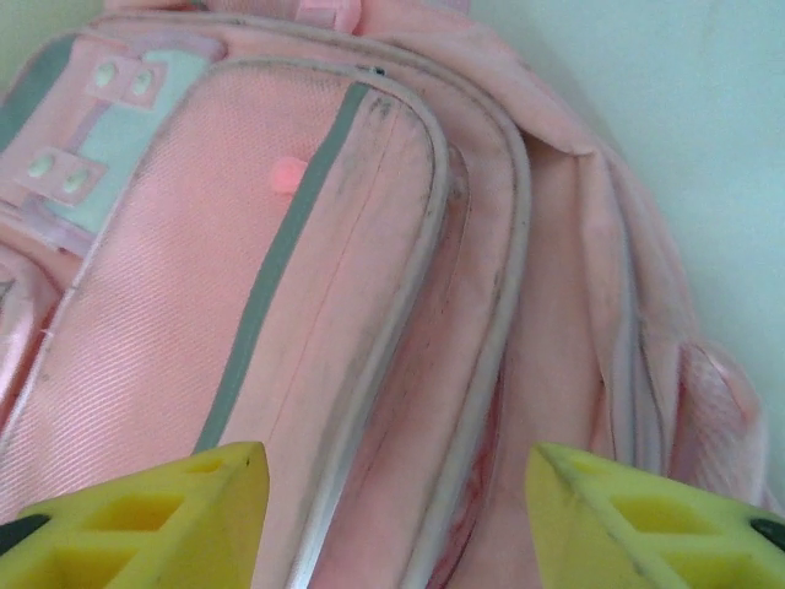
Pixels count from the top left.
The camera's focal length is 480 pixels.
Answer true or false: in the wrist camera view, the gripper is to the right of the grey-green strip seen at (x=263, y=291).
true
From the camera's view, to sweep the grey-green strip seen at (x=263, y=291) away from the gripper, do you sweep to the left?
yes
